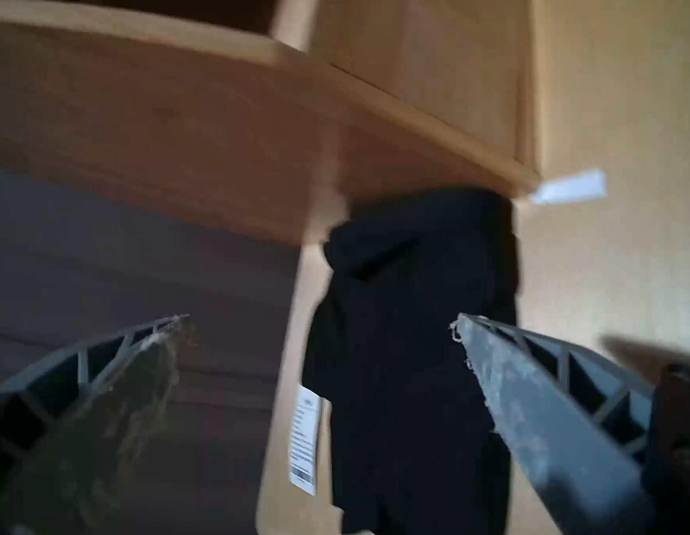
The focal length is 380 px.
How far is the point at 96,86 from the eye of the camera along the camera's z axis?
171mm

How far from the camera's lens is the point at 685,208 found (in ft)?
0.527

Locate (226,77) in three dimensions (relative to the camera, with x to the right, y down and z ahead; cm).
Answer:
(-5.1, -8.1, 15.3)

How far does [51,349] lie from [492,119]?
1.019 meters

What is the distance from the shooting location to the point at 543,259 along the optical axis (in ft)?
0.745

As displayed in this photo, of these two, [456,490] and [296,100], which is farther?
[456,490]

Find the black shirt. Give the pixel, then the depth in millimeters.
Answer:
(411, 373), 274 millimeters

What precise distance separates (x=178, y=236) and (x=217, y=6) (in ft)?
2.123

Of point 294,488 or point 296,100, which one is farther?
point 294,488

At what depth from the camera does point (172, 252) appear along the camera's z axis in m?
0.956

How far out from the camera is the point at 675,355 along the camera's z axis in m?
0.156

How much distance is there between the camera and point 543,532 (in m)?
0.190

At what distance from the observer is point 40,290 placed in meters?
0.812

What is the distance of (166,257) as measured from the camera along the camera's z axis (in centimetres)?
94.8

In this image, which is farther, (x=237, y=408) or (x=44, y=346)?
(x=237, y=408)

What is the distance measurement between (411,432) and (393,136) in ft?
0.644

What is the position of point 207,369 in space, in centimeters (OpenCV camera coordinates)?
(-35.0, 26.5, 97.6)

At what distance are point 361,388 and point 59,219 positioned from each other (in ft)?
2.954
